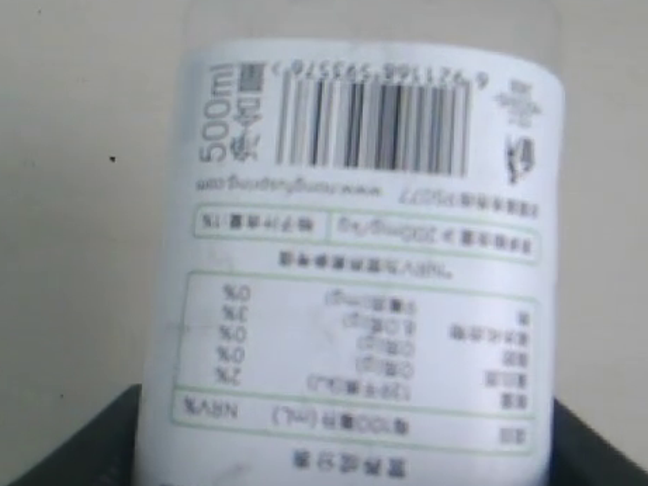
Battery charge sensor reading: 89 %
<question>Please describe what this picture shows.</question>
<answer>The picture shows a close view of a bottle with a white label bearing a barcode and a nutrition table, set against a plain pale surface, with dark shapes at the lower left and right edges.</answer>
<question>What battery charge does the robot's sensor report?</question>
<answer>89 %</answer>
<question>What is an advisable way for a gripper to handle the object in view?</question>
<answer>Grip its sides gently but firmly.</answer>
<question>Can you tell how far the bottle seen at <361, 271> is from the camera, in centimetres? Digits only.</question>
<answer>8.6</answer>
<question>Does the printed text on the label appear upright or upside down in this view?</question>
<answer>Most of the printed text appears upside down in this view.</answer>
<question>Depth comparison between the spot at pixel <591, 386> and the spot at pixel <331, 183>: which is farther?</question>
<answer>spot at pixel <591, 386></answer>
